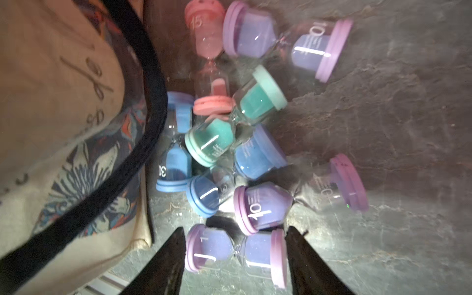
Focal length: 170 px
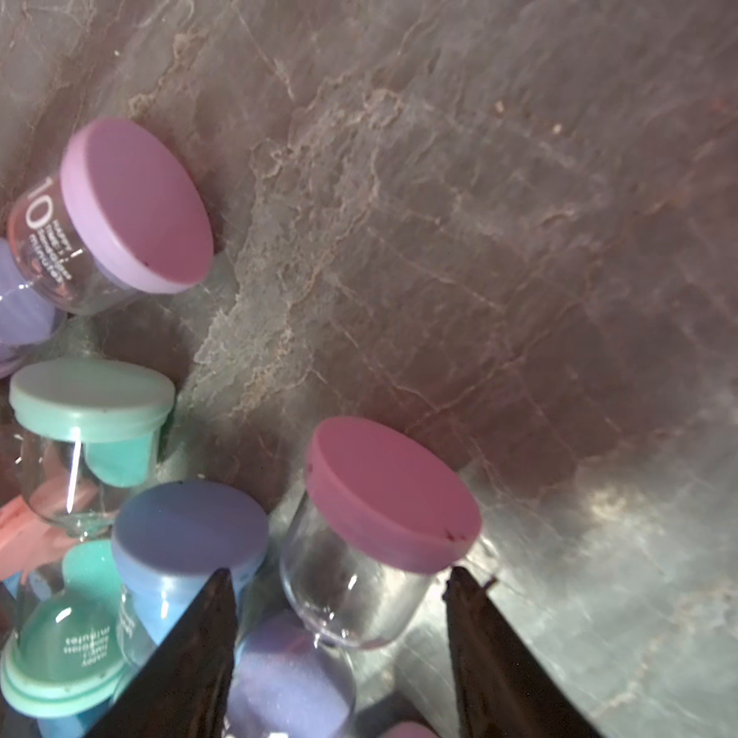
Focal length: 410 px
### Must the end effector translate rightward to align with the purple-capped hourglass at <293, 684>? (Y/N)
N.

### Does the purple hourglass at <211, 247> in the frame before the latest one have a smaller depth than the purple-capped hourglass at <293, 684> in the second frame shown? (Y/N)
N.

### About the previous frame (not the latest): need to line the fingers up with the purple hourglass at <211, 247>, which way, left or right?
Left.

